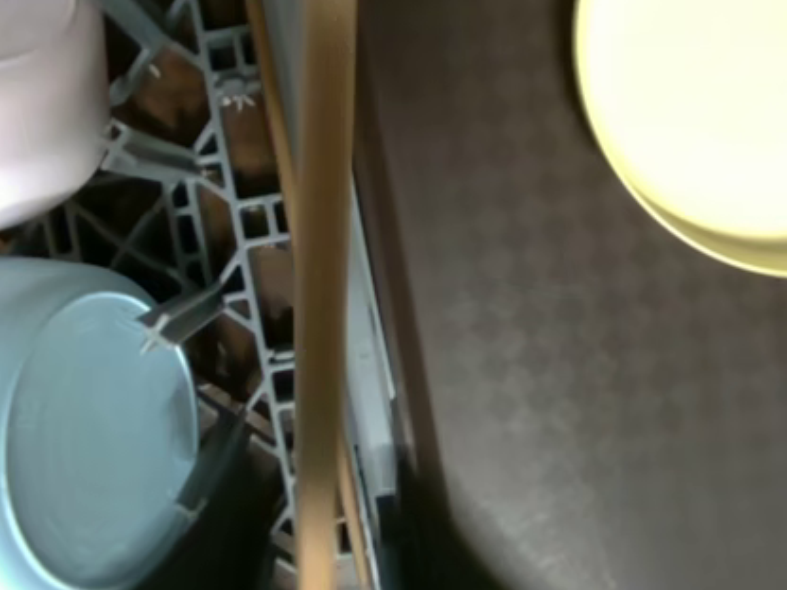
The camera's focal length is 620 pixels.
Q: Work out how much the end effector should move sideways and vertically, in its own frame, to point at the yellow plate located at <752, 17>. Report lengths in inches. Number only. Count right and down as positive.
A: (6.9, -1.9)
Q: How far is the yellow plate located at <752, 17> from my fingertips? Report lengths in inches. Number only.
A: 10.5
